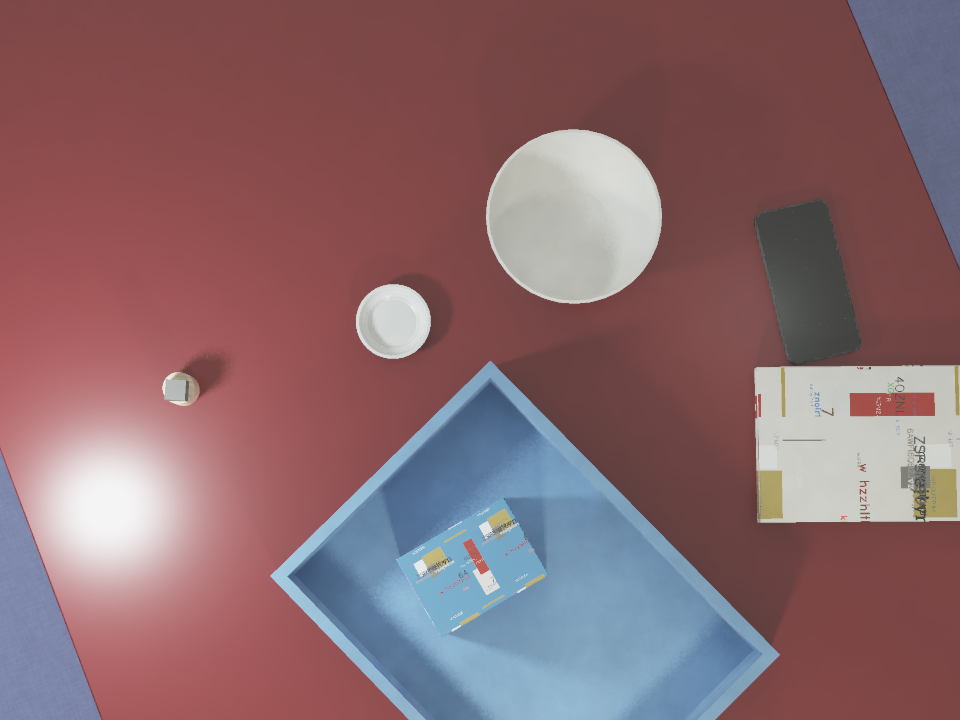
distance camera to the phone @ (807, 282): 206 centimeters
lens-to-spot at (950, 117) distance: 281 centimeters
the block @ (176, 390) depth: 201 centimeters
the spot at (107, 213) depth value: 209 centimeters
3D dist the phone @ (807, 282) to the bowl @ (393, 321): 42 centimeters
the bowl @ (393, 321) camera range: 207 centimeters
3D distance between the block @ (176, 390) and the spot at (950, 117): 129 centimeters
